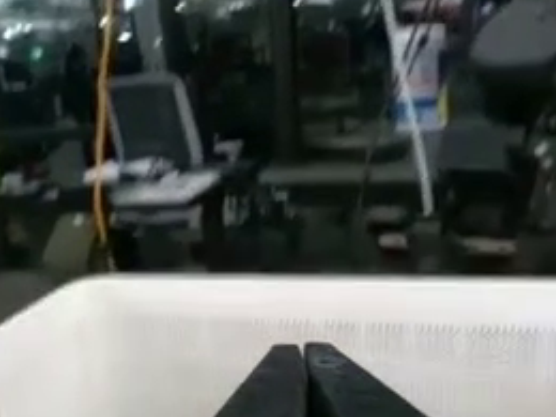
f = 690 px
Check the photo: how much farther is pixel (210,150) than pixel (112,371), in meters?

about 2.71 m

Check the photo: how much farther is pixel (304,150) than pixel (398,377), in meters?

about 0.86 m

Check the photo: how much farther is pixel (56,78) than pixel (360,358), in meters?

about 3.26 m

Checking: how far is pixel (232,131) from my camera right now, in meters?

about 3.55 m

